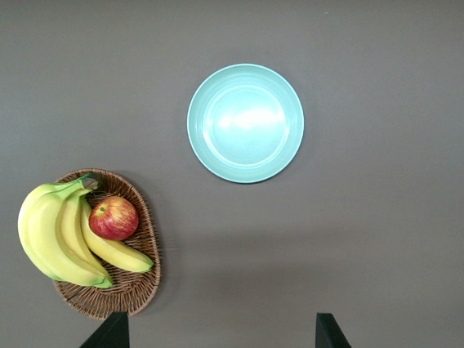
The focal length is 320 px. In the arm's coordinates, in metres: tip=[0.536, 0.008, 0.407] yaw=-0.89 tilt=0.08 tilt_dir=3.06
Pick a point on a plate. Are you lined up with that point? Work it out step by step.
Plate: at (245, 120)
Where the gripper would land: (249, 201)
Gap right in the image ≈ -0.005 m
Gap up in the image ≈ 0.142 m
Image right, in the arm's axes = (cos(yaw), sin(yaw)) = (cos(-0.89), sin(-0.89)) = (0.629, -0.777)
Image up, in the arm's axes = (-sin(yaw), cos(yaw)) = (0.777, 0.629)
Move = gap right × image right + gap up × image up = -0.005 × (0.629, -0.777) + 0.142 × (0.777, 0.629) = (0.107, 0.093) m
New position = tip + move = (0.536, 0.008) + (0.107, 0.093) = (0.643, 0.101) m
Length of the move = √(0.107² + 0.093²) = 0.142 m
Lined up (within 0.02 m)? 0.142 ≥ 0.02, so no
